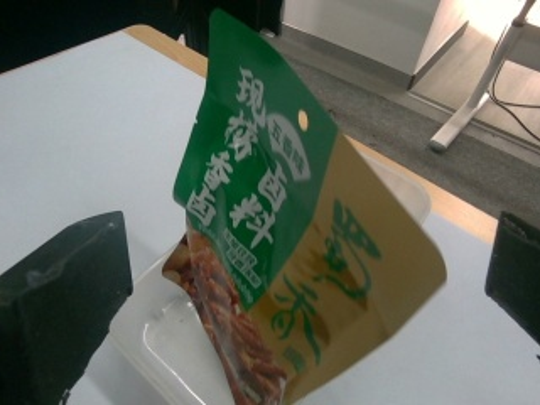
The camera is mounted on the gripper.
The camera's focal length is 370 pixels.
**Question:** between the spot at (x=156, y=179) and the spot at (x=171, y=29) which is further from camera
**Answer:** the spot at (x=171, y=29)

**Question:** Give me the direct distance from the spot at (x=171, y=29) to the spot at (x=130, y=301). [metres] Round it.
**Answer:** about 1.5 m

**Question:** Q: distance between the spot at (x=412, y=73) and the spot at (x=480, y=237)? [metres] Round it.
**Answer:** about 1.4 m

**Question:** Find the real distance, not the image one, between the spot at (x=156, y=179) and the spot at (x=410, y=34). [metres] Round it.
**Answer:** about 1.5 m

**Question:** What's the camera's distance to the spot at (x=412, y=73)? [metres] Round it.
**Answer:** about 1.6 m

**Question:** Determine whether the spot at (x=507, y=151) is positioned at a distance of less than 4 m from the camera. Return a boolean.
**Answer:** true

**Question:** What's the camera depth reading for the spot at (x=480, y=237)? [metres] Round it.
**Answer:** about 0.4 m

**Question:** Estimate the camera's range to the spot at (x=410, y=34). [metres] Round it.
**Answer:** about 1.5 m

